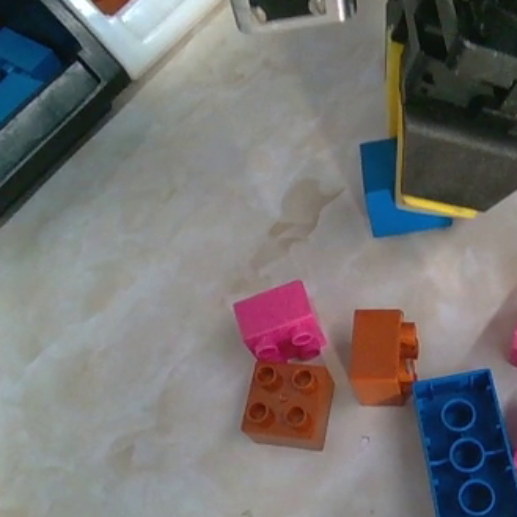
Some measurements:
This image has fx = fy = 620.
With the blue brick near (x=478, y=503) as the goal, is the required motion of the orange-brown brick near (x=289, y=396) to the left or to the right in the image?

Right

Would the robot find the orange-brown brick near (x=289, y=396) too wide for its fingers, which open to 6 cm?

Nope

With the blue brick near (x=478, y=503) as the reference, is the orange-brown brick near (x=289, y=396) down or up on screen?

Up

